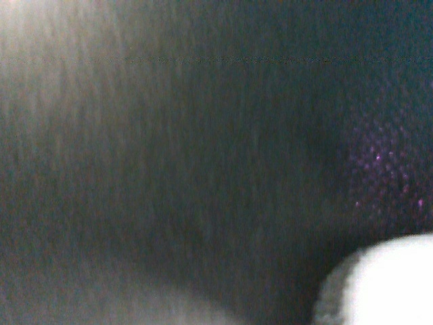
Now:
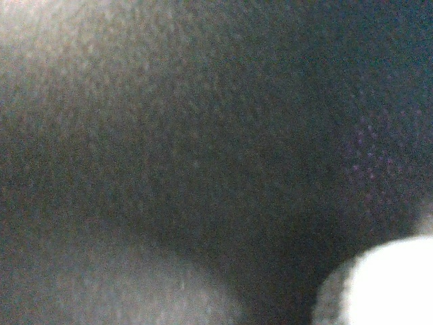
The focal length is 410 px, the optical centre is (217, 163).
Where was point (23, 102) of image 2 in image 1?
out of view
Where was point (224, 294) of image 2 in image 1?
out of view
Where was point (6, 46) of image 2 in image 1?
out of view
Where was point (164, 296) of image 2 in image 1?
out of view
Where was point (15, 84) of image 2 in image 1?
out of view
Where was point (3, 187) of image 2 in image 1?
out of view
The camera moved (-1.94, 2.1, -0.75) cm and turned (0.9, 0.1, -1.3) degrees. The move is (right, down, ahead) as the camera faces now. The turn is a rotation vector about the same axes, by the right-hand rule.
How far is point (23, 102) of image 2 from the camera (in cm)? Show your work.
In image 1: out of view, so can't triangulate
Depth by eye: about 7.8 cm
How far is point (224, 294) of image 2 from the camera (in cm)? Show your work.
In image 1: out of view, so can't triangulate
Depth by eye: about 7.8 cm
